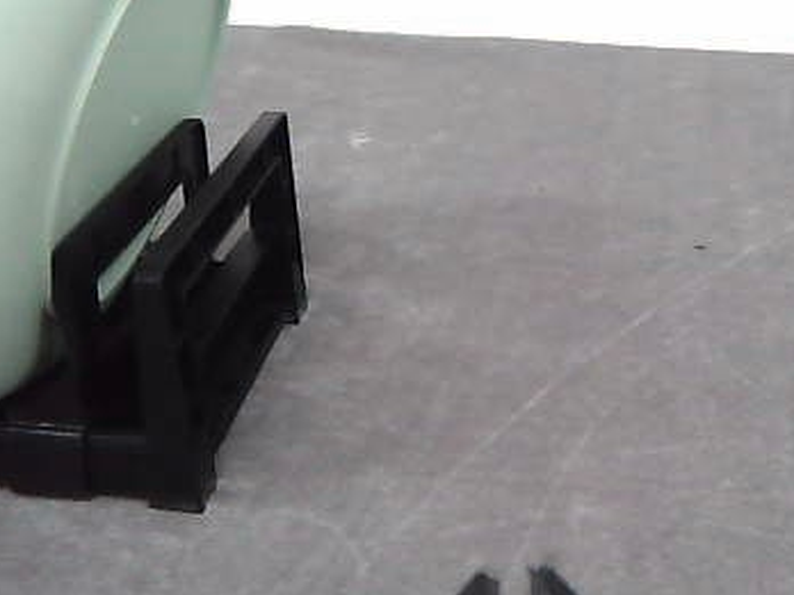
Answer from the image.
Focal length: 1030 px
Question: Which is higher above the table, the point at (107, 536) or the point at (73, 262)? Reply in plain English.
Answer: The point at (73, 262) is higher.

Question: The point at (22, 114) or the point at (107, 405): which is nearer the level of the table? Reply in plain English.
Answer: It's the point at (107, 405).

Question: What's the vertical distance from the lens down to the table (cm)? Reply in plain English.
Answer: The camera is at 20.4 cm.

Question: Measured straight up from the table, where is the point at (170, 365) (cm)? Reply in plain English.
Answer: It's 4.8 cm up.

